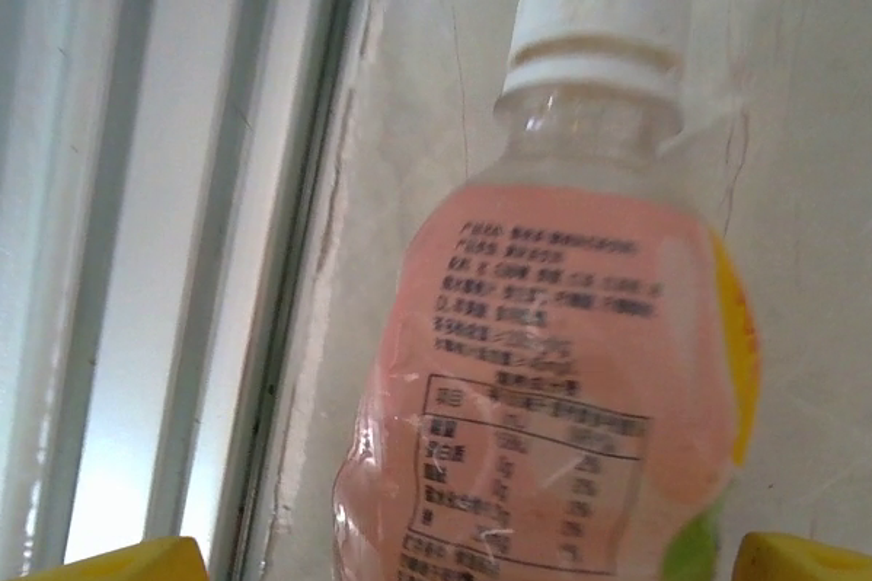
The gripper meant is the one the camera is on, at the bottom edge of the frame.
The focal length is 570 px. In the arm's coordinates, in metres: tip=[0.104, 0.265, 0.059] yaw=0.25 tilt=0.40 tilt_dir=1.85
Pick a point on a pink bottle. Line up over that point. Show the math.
Pink bottle: pixel (553, 437)
Where the gripper would land: (469, 482)
Gap right in the picture ≈ 0.012 m
Gap up in the picture ≈ 0.025 m
Picture right, in the arm's axes = (cos(yaw), sin(yaw)) = (cos(0.25), sin(0.25)) = (0.969, 0.247)
Picture up, in the arm's axes = (-sin(yaw), cos(yaw)) = (-0.247, 0.969)
Move = gap right · picture right + gap up · picture up = 0.012 · (0.969, 0.247) + 0.025 · (-0.247, 0.969) = (0.005, 0.027) m
New position = tip + move = (0.104, 0.265) + (0.005, 0.027) = (0.109, 0.292) m
Distance to move = √(0.005² + 0.027²) = 0.027 m
Lined up to begin with (within 0.02 m)? 0.027 ≥ 0.02, so no
